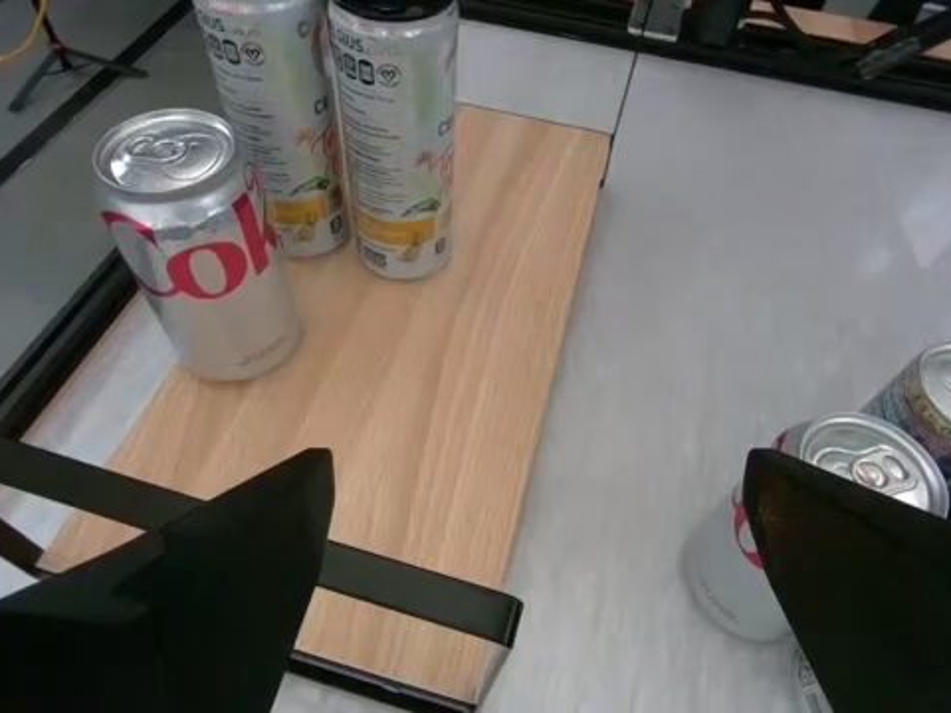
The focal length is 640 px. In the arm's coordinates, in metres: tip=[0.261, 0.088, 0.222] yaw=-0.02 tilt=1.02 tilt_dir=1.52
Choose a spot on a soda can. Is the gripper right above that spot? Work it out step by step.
Soda can: at (850, 444)
Where the gripper would land: (475, 693)
Offset right in the image ≈ 0.141 m
Offset up in the image ≈ 0.077 m
Image right, in the arm's axes = (cos(yaw), sin(yaw)) = (cos(-0.02), sin(-0.02)) = (1.000, -0.020)
Image up, in the arm's axes = (-sin(yaw), cos(yaw)) = (0.020, 1.000)
Move = offset right × image right + offset up × image up = 0.141 × (1.000, -0.020) + 0.077 × (0.020, 1.000) = (0.143, 0.074) m
New position = tip + move = (0.261, 0.088) + (0.143, 0.074) = (0.404, 0.162) m
Length of the move = √(0.143² + 0.074²) = 0.161 m
Lined up (within 0.02 m)? 0.161 ≥ 0.02, so no
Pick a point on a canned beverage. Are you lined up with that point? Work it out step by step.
Canned beverage: at (181, 199)
Where the gripper would land: (475, 693)
Offset right in the image ≈ -0.121 m
Offset up in the image ≈ 0.149 m
Image right, in the arm's axes = (cos(yaw), sin(yaw)) = (cos(-0.02), sin(-0.02)) = (1.000, -0.020)
Image up, in the arm's axes = (-sin(yaw), cos(yaw)) = (0.020, 1.000)
Move = offset right × image right + offset up × image up = -0.121 × (1.000, -0.020) + 0.149 × (0.020, 1.000) = (-0.118, 0.151) m
New position = tip + move = (0.261, 0.088) + (-0.118, 0.151) = (0.143, 0.239) m
Length of the move = √((-0.118)² + 0.151²) = 0.192 m
Lined up (within 0.02 m)? 0.192 ≥ 0.02, so no
